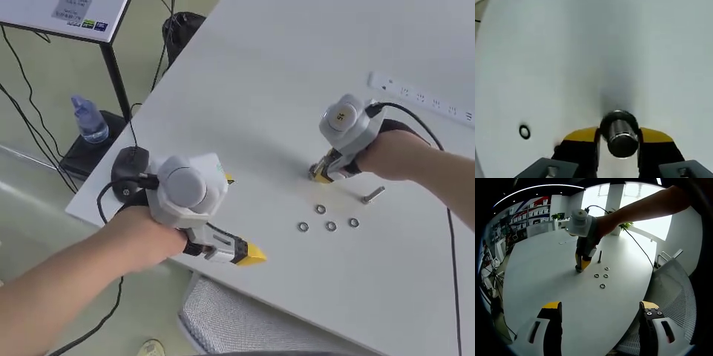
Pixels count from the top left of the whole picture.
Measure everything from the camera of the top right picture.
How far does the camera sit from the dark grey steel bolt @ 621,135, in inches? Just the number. 3.2
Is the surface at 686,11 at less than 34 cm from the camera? Yes.
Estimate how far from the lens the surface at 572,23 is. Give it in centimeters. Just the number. 16.1
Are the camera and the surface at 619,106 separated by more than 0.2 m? No.
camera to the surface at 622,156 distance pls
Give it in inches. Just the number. 3.1
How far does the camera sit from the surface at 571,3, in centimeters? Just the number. 16.5
